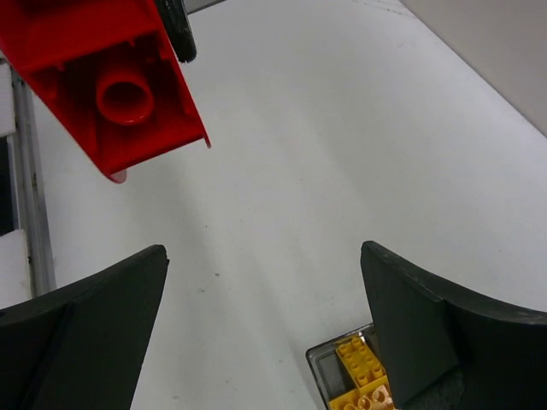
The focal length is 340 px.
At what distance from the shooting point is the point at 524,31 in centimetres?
43.0

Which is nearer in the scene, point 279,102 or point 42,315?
point 42,315

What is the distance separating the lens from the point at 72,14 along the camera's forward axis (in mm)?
75

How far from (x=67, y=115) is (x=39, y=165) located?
58.0cm

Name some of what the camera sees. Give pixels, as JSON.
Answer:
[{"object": "clear tray", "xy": [320, 362]}]

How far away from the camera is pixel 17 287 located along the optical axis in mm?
453

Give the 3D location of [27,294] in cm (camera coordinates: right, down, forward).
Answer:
(-33.2, 11.6, 44.7)

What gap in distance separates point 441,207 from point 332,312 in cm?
19.8

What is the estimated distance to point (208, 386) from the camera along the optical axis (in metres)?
0.38

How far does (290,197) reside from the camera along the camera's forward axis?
0.47 meters

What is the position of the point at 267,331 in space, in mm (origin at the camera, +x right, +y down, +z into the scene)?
(-10, 145, 394)

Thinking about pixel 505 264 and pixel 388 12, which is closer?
pixel 505 264

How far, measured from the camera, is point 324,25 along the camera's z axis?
614mm

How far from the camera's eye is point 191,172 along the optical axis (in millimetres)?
503

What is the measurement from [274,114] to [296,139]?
2.44 inches

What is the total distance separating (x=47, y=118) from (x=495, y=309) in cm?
70.9

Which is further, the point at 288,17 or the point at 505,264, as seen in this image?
the point at 288,17

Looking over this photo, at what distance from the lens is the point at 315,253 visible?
429mm
